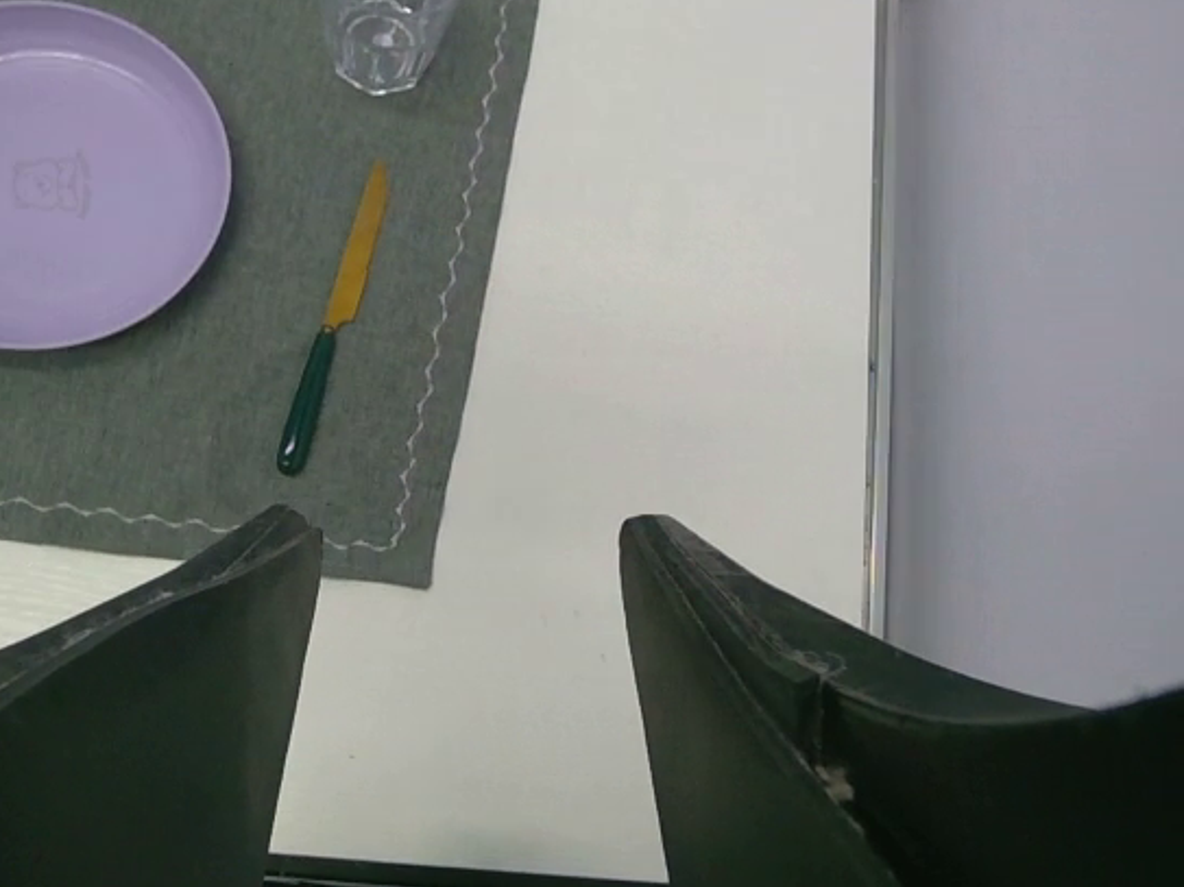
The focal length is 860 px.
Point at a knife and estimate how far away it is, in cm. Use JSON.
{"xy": [295, 447], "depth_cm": 46.4}
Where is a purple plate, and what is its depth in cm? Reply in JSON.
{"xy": [29, 155], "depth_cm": 46.7}
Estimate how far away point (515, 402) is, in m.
0.50
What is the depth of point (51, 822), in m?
0.06
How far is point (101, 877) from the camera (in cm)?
6.9
